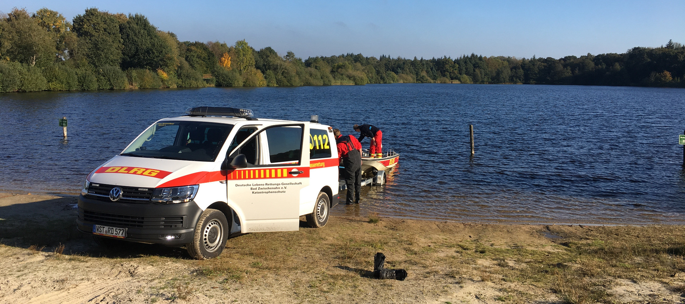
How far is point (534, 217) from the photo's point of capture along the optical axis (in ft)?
41.1

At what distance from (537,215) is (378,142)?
21.2ft

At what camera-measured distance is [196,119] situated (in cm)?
768

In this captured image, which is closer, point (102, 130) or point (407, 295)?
point (407, 295)

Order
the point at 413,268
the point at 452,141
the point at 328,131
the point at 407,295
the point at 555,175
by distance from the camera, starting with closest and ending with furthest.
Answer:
1. the point at 407,295
2. the point at 413,268
3. the point at 328,131
4. the point at 555,175
5. the point at 452,141

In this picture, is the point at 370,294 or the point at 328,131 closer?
the point at 370,294

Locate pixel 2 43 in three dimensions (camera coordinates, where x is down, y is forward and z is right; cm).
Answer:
(-1531, 6431, -4768)

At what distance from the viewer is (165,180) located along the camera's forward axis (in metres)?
6.14

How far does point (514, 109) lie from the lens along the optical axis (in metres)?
58.1

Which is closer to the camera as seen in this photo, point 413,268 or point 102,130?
point 413,268

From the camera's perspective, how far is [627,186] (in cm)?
1723

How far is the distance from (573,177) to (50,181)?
19.4 meters

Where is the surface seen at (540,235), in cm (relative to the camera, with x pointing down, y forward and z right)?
(184, 1005, 435)

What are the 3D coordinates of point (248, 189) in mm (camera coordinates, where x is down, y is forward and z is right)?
(581, 7039, -1442)

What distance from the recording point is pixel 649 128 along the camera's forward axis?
125ft

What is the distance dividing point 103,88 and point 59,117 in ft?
149

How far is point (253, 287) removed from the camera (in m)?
5.68

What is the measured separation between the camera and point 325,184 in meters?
9.07

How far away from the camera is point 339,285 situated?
5.89 meters

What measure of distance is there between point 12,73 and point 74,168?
174 feet

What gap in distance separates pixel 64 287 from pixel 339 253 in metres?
3.83

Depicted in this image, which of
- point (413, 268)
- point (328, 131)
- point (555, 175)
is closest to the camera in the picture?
point (413, 268)

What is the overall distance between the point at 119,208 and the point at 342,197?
8863mm
